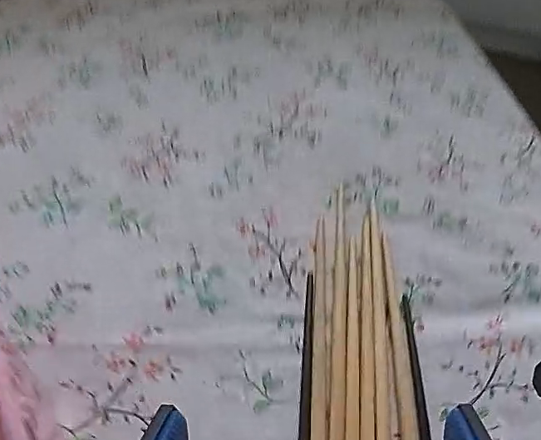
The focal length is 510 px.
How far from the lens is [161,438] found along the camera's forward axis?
0.323ft

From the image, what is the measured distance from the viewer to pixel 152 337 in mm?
254

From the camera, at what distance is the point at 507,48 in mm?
1032

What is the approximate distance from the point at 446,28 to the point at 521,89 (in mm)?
622

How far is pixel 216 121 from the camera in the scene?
0.357 m

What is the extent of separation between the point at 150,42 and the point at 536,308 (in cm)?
35.8

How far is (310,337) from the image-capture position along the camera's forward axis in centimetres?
26.1

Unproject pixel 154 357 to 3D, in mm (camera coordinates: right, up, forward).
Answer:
(-60, -67, 247)

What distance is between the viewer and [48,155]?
32.5 centimetres

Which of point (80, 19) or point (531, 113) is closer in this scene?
point (80, 19)

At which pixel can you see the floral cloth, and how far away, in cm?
(154, 145), 33.7 cm

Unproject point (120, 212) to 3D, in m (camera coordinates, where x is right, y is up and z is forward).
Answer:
(-0.091, 0.006, 0.301)

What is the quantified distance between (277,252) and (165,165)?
9.5cm

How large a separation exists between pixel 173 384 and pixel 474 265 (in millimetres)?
194

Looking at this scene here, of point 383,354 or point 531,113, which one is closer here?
point 383,354

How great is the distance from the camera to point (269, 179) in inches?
12.89

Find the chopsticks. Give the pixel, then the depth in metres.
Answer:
(362, 436), 0.227 metres

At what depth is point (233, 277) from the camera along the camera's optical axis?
28.0 centimetres
